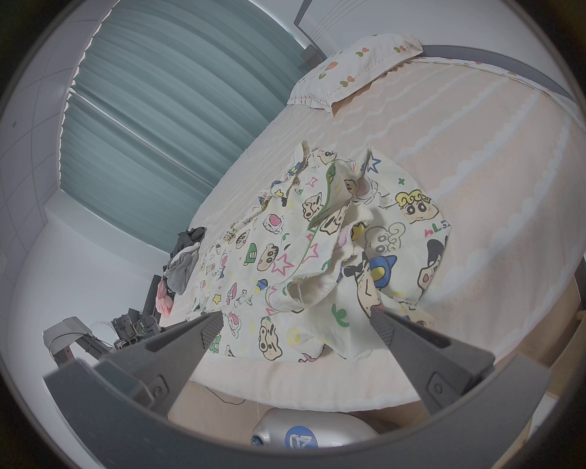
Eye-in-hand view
[INFO] closer: pixel (261, 100) or pixel (225, 148): pixel (261, 100)
[INFO] pixel (216, 372) z distance from camera: 23 centimeters
[INFO] pixel (420, 292) distance from lens: 10 centimeters
[INFO] pixel (222, 121) observed depth: 119 centimeters
[INFO] sensor-to-pixel (318, 173) distance: 25 centimeters
